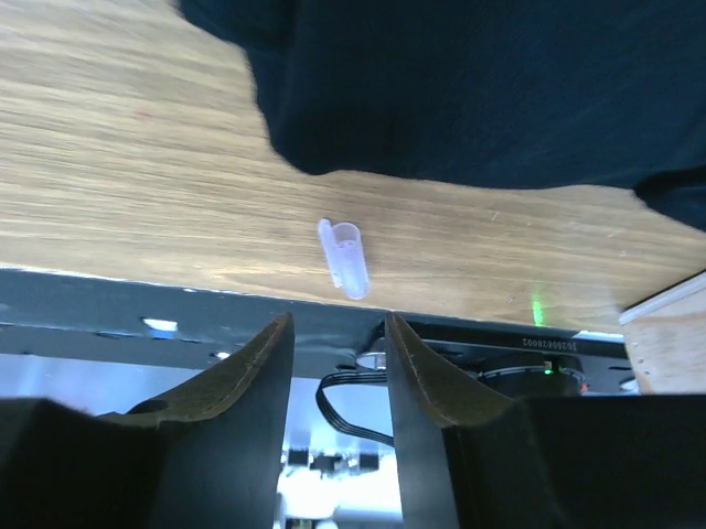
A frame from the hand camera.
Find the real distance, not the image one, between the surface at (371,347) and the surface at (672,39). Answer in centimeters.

20.7 centimeters

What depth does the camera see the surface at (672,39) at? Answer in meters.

0.064 meters

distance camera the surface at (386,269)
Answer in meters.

0.180 meters

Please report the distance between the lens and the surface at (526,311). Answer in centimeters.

21.2 centimeters

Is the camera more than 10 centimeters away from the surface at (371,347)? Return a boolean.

True

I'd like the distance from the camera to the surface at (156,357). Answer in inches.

11.5 inches

